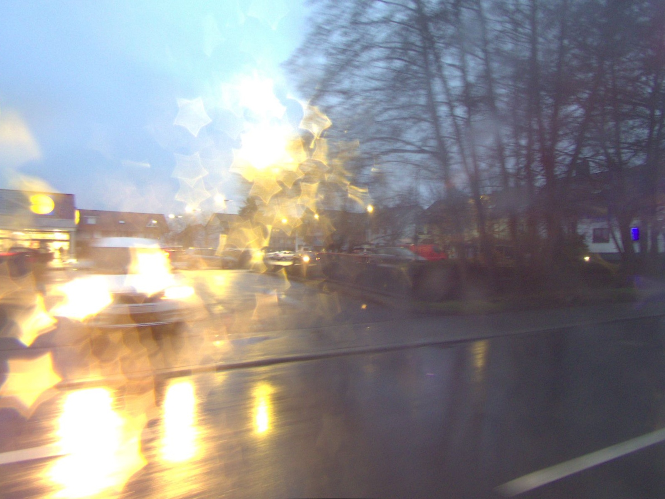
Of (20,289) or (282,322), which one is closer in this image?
(282,322)

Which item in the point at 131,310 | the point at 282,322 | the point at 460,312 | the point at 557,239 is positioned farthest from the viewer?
the point at 557,239

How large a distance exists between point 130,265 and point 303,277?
9.75m

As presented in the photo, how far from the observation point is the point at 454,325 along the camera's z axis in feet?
27.6

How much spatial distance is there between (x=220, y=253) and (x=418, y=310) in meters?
25.5

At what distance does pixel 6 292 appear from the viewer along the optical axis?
32.2ft

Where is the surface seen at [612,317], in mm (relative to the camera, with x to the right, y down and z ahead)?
(6770, 1578, 9816)

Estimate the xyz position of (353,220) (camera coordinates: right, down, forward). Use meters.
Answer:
(0.91, -1.18, 17.43)

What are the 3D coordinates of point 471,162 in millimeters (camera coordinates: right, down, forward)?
(4628, -2779, 13542)

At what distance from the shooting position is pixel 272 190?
1669 cm

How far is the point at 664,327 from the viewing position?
811cm

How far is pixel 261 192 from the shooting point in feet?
55.6

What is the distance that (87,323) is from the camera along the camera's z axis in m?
6.65

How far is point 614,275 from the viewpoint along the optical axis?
22.4m

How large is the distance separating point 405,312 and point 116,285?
617cm

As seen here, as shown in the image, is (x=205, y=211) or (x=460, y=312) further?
(x=205, y=211)

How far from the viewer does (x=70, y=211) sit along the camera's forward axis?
39667mm

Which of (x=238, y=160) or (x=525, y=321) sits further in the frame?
(x=238, y=160)

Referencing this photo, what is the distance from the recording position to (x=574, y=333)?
7663 millimetres

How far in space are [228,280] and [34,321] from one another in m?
7.47

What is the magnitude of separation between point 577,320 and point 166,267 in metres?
8.87

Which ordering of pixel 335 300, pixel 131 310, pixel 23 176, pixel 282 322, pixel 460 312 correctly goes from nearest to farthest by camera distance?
1. pixel 131 310
2. pixel 282 322
3. pixel 460 312
4. pixel 335 300
5. pixel 23 176

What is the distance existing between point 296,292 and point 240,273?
7.32 meters
